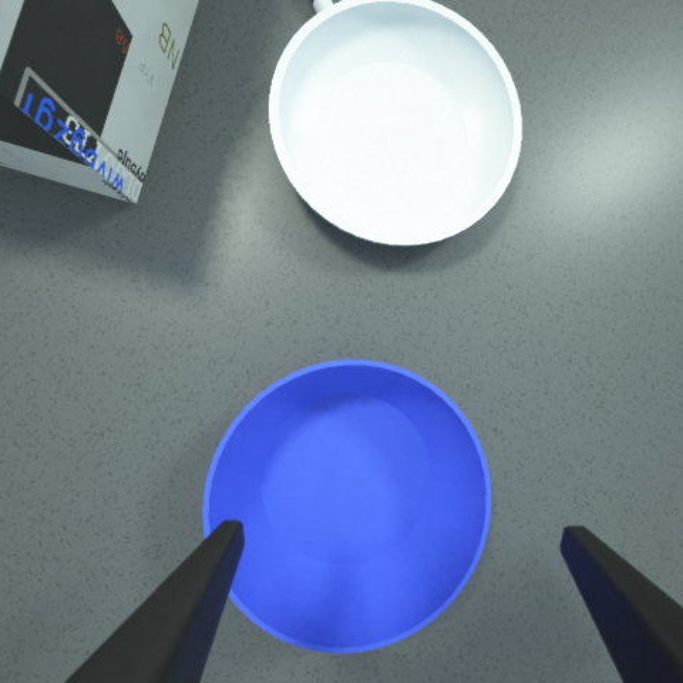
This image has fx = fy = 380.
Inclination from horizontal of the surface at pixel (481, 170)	33°
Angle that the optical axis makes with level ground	86°
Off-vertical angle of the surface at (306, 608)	22°
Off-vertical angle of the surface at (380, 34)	54°
